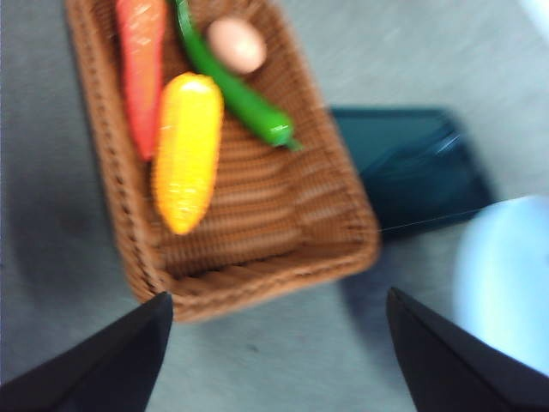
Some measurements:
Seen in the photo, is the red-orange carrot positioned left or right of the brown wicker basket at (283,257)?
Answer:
left
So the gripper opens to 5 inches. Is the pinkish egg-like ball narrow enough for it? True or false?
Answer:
True
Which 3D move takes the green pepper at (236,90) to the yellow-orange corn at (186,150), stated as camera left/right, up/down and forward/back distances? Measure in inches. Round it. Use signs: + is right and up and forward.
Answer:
-1, -3, -3
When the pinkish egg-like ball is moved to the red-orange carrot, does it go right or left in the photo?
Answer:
left
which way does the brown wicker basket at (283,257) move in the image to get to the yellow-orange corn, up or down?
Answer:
up
